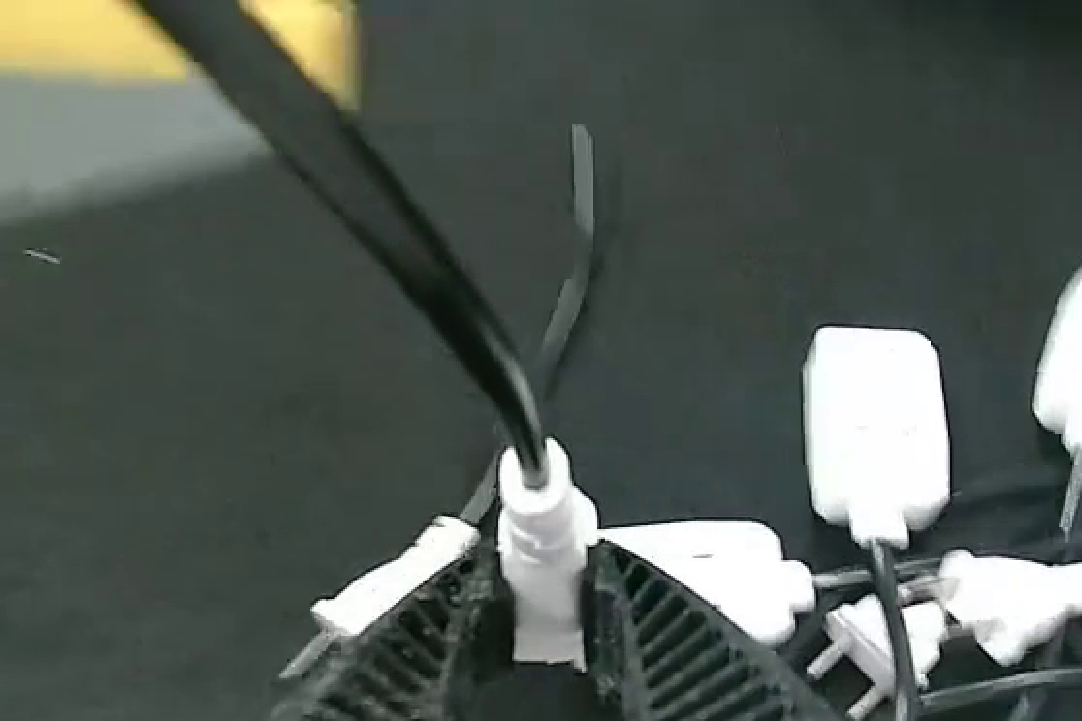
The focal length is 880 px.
Prompt: Can you estimate how wide the white plug located at (x=873, y=388) actually is, in inches? Tell me briefly.
Response: About 1.3 inches across.

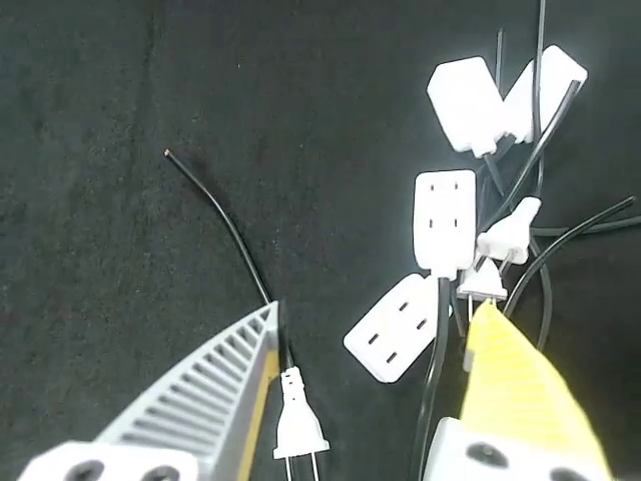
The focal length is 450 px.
Prompt: Can you estimate how wide the white outlet socket located at (x=397, y=330) actually is, in inches? Tell me briefly.
Response: About 1.2 inches across.

